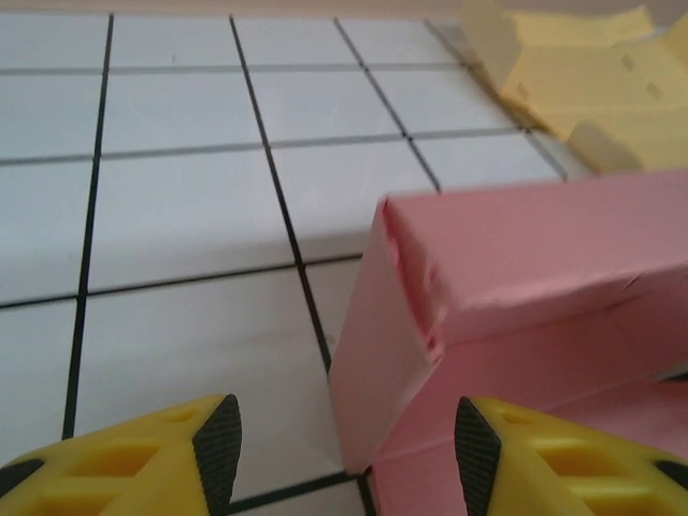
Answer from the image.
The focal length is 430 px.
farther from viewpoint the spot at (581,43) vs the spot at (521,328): the spot at (581,43)
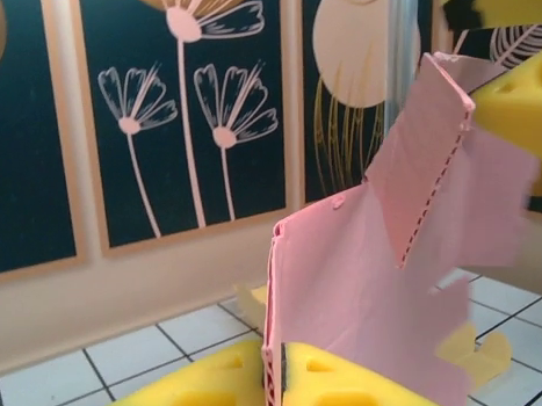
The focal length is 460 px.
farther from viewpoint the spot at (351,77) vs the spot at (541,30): the spot at (351,77)
